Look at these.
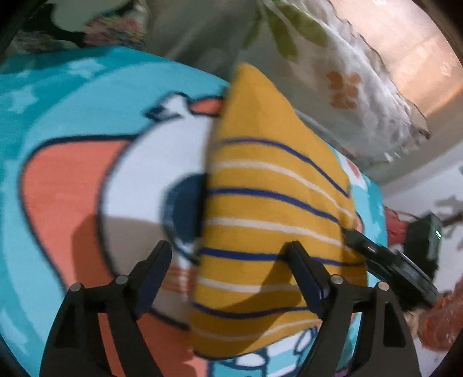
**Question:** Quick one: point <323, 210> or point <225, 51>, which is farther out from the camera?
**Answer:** Point <225, 51>.

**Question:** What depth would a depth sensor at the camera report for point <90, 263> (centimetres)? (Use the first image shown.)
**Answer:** 9.0 cm.

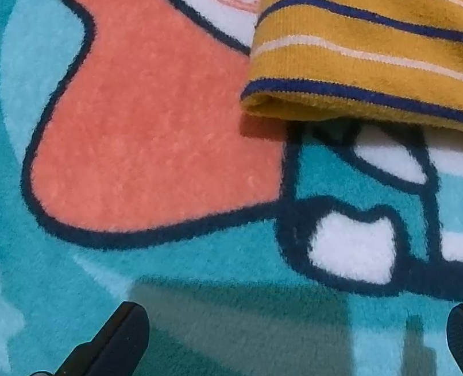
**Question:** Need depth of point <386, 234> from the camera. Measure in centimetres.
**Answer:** 14.2 cm.

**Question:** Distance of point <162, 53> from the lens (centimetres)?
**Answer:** 18.1 cm.

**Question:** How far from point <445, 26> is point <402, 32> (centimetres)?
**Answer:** 2.3 cm.

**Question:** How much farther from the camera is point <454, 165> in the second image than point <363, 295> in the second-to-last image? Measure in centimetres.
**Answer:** 9.5 cm.

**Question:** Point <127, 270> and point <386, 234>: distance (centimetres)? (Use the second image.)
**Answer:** 11.2 cm.

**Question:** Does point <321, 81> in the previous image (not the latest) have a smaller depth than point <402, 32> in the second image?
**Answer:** Nope.

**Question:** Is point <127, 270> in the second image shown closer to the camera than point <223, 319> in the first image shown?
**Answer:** Nope.

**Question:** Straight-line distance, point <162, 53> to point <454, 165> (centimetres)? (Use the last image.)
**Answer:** 16.3 cm.

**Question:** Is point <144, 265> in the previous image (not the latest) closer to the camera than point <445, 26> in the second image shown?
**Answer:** Yep.

